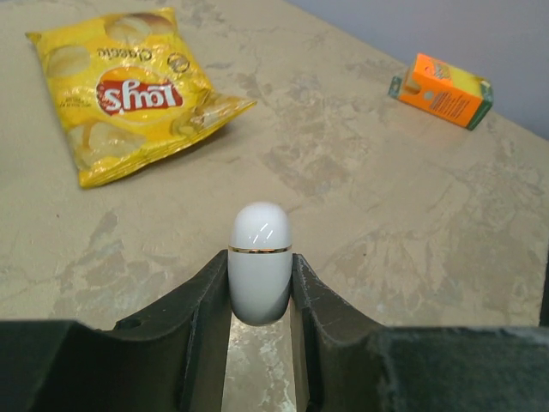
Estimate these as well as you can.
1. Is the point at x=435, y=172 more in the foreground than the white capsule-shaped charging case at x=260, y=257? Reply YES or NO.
NO
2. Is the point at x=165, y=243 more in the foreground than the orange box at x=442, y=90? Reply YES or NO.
YES
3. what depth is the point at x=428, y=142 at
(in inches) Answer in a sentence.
From the viewpoint of this photo, the point at x=428, y=142 is 17.1 inches away.
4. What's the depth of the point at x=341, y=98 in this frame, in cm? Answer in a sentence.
The camera is separated from the point at x=341, y=98 by 45.5 centimetres.
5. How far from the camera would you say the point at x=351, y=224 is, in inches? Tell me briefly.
The point at x=351, y=224 sits 12.4 inches from the camera.
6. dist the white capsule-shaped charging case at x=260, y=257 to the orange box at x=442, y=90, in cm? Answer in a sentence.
The direct distance between the white capsule-shaped charging case at x=260, y=257 and the orange box at x=442, y=90 works out to 44.9 centimetres.
